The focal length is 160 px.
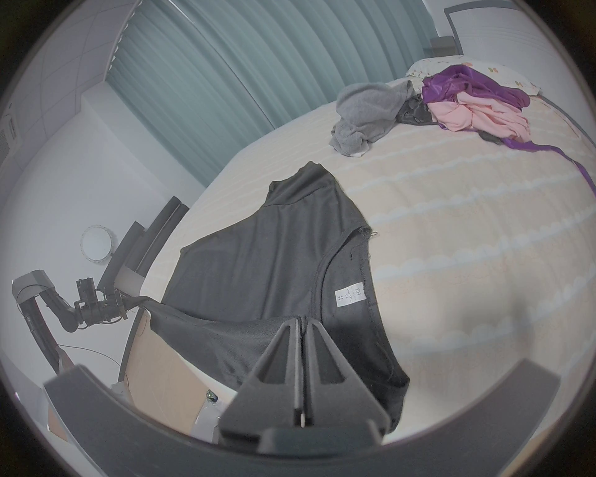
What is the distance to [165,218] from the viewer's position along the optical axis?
1.83 m

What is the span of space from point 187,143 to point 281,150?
2033 mm

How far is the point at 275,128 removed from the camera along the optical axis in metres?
1.42

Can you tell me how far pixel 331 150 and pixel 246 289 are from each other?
0.38m

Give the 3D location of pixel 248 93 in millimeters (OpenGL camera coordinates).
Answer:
(-469, 1365, -1160)

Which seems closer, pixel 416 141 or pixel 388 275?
pixel 388 275

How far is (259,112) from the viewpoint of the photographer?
1.31 m

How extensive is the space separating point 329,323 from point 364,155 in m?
0.32

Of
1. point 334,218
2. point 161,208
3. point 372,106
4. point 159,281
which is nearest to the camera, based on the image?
point 334,218

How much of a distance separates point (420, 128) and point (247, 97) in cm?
162.6

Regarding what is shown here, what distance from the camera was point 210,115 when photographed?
1.37 meters

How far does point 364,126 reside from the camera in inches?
11.51

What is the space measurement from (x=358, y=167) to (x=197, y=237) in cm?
55.0

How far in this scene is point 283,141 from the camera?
71.2 centimetres

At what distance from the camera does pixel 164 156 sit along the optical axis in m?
1.83

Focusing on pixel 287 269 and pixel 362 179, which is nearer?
pixel 287 269

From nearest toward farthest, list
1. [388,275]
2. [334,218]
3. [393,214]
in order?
[388,275]
[393,214]
[334,218]

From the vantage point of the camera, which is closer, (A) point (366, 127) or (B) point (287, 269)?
(B) point (287, 269)

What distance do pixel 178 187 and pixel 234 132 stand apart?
4.229 feet

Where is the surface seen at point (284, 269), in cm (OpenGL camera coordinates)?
(-1.9, -4.4, -22.4)

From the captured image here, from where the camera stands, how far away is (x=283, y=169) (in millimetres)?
463

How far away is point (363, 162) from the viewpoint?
11.38 inches

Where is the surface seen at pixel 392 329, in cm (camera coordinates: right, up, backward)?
(8.7, -8.3, -12.2)
